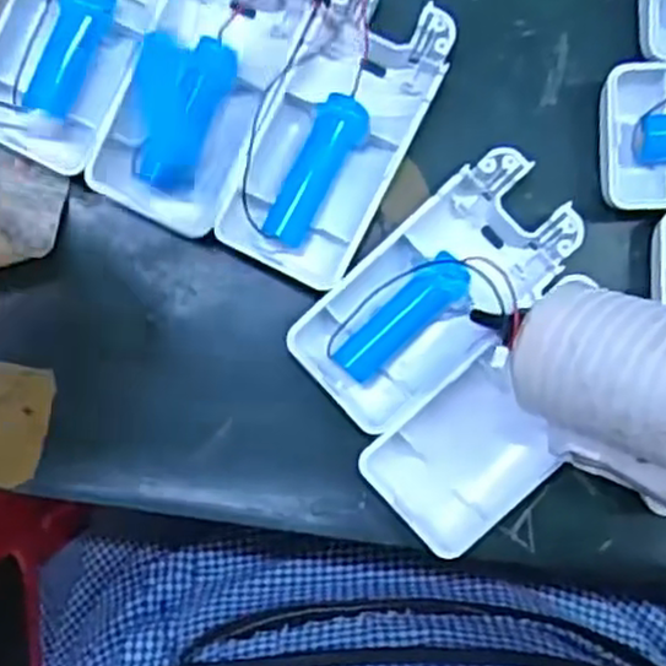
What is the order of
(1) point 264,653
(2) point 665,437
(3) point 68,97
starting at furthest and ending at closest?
1. (1) point 264,653
2. (3) point 68,97
3. (2) point 665,437

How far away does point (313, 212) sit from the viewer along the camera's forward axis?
0.282m

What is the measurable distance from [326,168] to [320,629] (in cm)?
18.5

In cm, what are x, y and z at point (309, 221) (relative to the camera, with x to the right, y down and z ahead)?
(-0.8, -3.6, 28.2)

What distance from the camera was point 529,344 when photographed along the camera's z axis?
0.237 m

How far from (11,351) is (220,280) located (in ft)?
0.246

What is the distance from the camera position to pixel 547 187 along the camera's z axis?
0.288 meters

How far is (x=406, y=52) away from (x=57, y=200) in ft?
0.405

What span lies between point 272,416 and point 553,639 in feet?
0.516

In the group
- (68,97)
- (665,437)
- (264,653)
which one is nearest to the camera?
(665,437)

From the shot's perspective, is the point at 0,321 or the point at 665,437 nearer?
the point at 665,437

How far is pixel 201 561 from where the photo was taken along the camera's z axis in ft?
1.307

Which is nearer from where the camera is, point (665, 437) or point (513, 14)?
point (665, 437)

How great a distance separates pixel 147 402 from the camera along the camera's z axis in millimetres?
285

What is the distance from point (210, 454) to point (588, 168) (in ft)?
0.507

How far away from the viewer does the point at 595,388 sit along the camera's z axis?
22.3 centimetres

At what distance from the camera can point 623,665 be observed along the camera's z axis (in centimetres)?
34.4

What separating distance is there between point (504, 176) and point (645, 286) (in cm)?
5.9

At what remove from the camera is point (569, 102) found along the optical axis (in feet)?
0.957

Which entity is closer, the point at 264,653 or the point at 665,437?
the point at 665,437

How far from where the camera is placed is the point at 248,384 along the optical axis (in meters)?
0.287

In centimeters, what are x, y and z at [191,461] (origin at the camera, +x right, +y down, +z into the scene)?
(-4.8, 4.3, 28.4)

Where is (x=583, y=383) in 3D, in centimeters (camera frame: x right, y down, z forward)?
(6.4, 1.3, 22.5)
